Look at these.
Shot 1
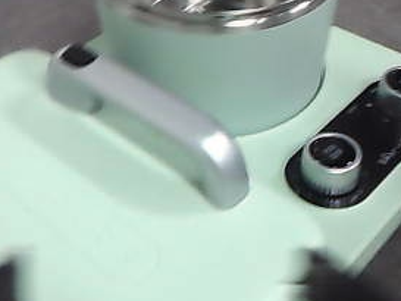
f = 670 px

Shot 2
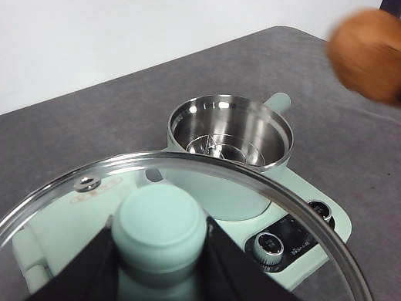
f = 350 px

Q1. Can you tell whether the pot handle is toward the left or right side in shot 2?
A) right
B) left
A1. A) right

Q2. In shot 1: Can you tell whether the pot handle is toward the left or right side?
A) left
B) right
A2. A) left

